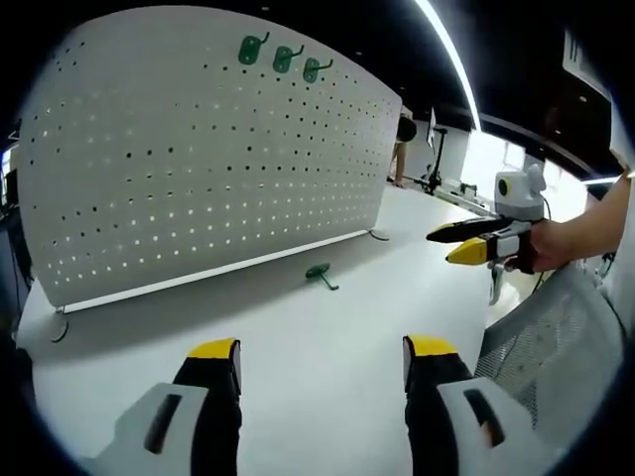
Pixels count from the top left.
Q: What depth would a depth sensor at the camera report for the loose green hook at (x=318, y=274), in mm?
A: 329 millimetres
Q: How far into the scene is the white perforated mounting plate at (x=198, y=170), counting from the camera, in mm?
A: 208 millimetres
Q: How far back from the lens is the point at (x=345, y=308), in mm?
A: 273 millimetres
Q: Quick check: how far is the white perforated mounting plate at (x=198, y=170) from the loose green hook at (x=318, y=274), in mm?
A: 231 millimetres
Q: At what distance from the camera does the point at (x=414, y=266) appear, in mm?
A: 418 millimetres
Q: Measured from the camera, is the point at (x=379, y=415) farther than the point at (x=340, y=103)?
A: No
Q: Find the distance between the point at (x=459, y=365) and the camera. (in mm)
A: 63 millimetres
